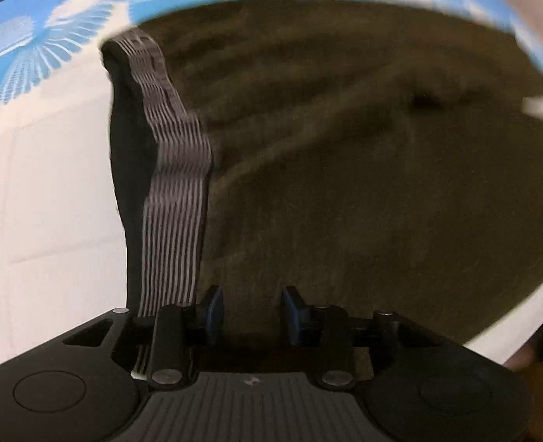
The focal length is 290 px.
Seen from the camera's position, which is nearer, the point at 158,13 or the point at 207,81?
the point at 207,81

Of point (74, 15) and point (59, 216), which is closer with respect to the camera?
point (59, 216)

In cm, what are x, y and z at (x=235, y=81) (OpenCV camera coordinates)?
(-2.9, -11.6, 22.0)

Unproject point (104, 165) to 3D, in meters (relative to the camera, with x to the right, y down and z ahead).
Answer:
(-0.137, -0.046, 0.206)

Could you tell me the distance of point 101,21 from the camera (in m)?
0.273

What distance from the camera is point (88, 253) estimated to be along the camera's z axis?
0.181 meters

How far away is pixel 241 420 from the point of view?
47 mm

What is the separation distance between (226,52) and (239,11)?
79mm

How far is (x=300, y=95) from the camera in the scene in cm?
22.1

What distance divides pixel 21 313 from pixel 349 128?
0.998 ft

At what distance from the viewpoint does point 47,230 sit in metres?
0.181

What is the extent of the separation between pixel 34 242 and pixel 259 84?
0.229 metres

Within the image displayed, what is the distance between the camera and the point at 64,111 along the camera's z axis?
220 mm

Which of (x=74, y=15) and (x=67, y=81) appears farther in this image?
(x=74, y=15)

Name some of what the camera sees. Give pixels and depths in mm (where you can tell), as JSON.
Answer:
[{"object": "grey striped elastic waistband", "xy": [176, 165]}, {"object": "pants", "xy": [339, 156], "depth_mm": 208}]

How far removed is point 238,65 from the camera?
8.97 inches

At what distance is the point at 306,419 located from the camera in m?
0.048

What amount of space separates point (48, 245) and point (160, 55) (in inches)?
7.37
